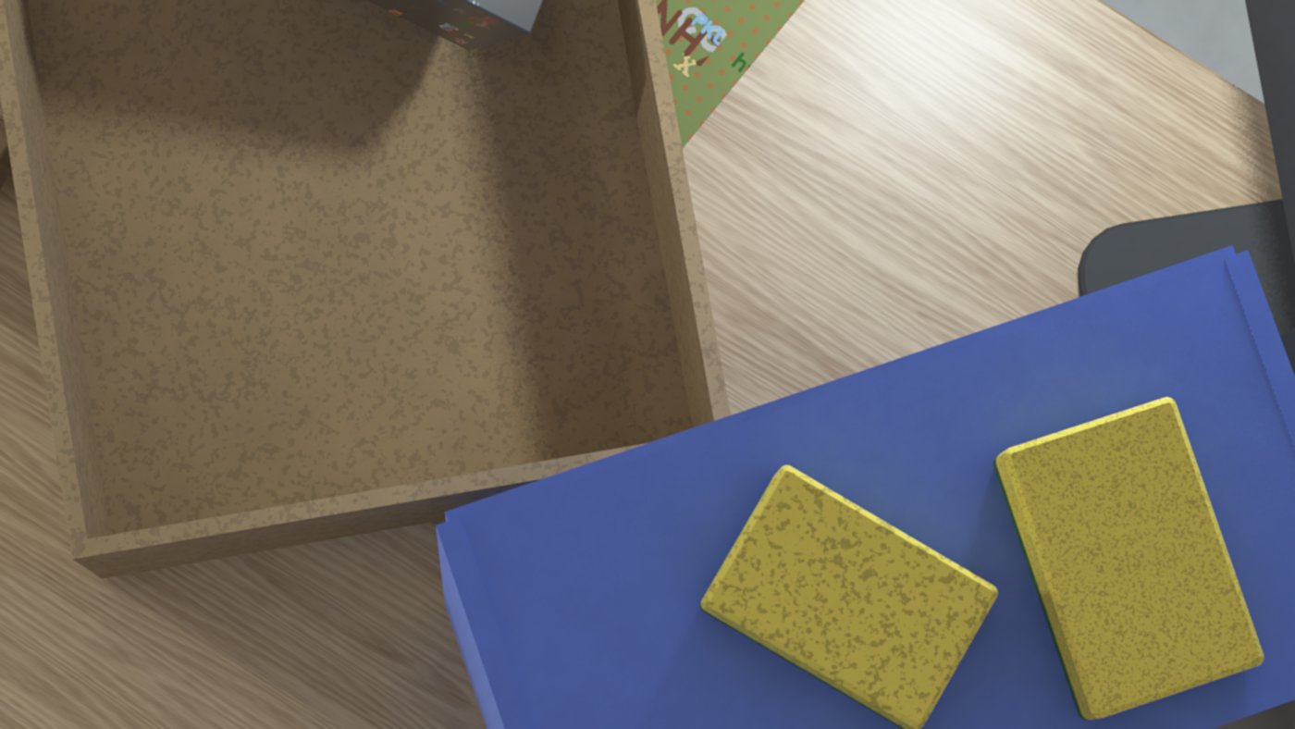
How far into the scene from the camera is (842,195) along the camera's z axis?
1.627 meters

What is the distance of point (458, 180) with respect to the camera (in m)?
1.614

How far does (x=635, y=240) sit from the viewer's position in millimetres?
1614

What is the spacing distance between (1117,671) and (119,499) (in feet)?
2.009

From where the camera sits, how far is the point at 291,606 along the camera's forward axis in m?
1.586

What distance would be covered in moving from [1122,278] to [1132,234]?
0.88 inches

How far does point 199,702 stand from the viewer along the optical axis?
157.7 cm

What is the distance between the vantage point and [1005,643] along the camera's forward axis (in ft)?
3.813

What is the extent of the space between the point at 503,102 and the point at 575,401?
0.500ft

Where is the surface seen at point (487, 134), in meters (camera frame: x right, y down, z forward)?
(-0.079, -0.113, 1.618)

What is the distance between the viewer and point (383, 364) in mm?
1599

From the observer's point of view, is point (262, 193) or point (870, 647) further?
point (262, 193)

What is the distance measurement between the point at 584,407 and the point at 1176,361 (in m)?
0.477

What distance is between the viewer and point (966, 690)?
115.9 centimetres

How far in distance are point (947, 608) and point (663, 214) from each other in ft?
1.538

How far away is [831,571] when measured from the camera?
1.132m

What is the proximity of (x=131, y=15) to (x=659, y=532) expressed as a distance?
571 mm

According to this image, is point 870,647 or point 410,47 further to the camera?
point 410,47

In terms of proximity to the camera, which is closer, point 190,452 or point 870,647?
point 870,647

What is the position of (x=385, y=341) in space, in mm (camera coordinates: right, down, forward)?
(-127, -11, 1601)

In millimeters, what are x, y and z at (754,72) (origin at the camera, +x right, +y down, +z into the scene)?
(53, -145, 1634)
